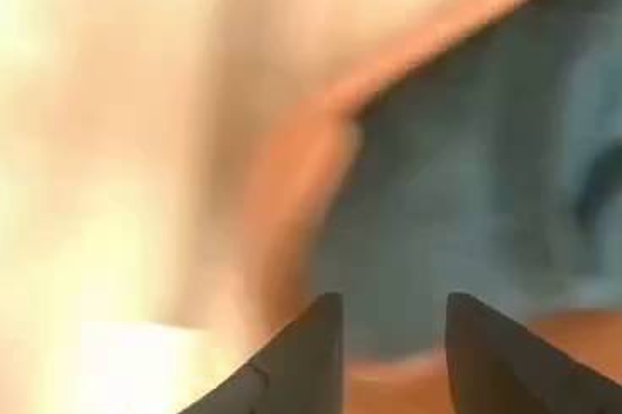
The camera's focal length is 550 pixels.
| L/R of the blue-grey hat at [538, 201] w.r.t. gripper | right |
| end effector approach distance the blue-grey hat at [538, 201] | 10.1 cm |
